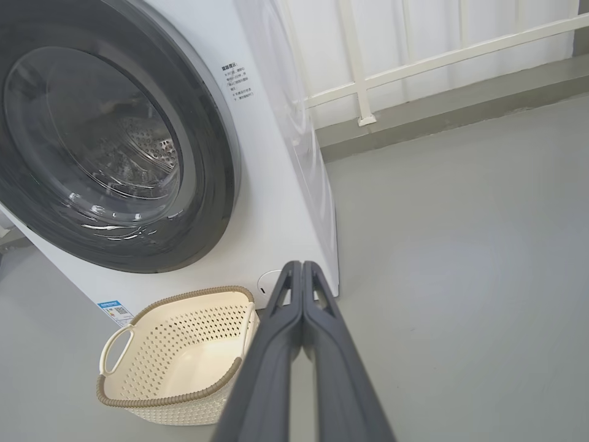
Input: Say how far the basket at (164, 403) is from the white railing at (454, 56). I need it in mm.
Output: 1317 millimetres.
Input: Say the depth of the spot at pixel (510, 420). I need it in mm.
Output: 384 millimetres.
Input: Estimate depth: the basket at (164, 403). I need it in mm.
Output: 416 millimetres.
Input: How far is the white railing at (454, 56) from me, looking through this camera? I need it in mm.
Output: 1072 millimetres.
